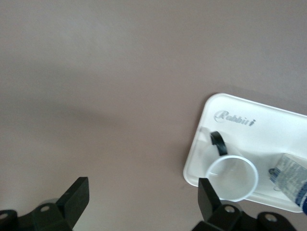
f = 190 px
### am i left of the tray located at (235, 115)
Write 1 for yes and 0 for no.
1

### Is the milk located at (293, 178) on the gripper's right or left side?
Right.

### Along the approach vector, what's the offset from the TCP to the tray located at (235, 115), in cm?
Around 23.9 centimetres.

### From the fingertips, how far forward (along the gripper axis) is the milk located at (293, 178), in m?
Around 0.194 metres.

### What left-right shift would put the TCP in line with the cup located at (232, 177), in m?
Right 0.179 metres.

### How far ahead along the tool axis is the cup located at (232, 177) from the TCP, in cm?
Around 23.2 centimetres.

